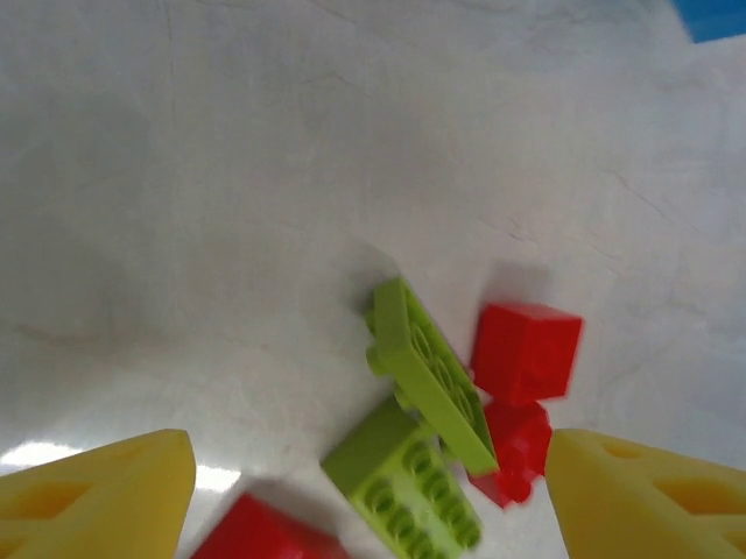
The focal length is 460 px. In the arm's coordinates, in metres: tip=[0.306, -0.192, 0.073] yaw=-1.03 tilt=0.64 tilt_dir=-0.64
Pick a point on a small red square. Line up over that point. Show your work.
Small red square: at (526, 349)
Going straight down, the gripper lands at: (274, 373)
Error right in the image ≈ 0.079 m
Error up in the image ≈ -0.002 m
Image right, in the arm's axes = (cos(yaw), sin(yaw)) = (cos(-1.03), sin(-1.03)) = (0.515, -0.857)
Image up, in the arm's axes = (-sin(yaw), cos(yaw)) = (0.857, 0.515)
Move = error right × image right + error up × image up = 0.079 × (0.515, -0.857) + (-0.002) × (0.857, 0.515) = (0.039, -0.069) m
Goal = tip + move = (0.306, -0.192) + (0.039, -0.069) = (0.345, -0.261) m
Length of the move = √(0.039² + (-0.069)²) = 0.079 m
Lined up already (within 0.02 m)? 0.079 ≥ 0.02, so no
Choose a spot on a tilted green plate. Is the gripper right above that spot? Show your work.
Tilted green plate: at (427, 374)
Going straight down, the gripper lands at: (274, 373)
Error right in the image ≈ 0.029 m
Error up in the image ≈ 0.004 m
Image right, in the arm's axes = (cos(yaw), sin(yaw)) = (cos(-1.03), sin(-1.03)) = (0.515, -0.857)
Image up, in the arm's axes = (-sin(yaw), cos(yaw)) = (0.857, 0.515)
Move = error right × image right + error up × image up = 0.029 × (0.515, -0.857) + 0.004 × (0.857, 0.515) = (0.018, -0.023) m
Goal = tip + move = (0.306, -0.192) + (0.018, -0.023) = (0.324, -0.215) m
Length of the move = √(0.018² + (-0.023)²) = 0.029 m
Lined up (within 0.02 m)? 0.029 ≥ 0.02, so no
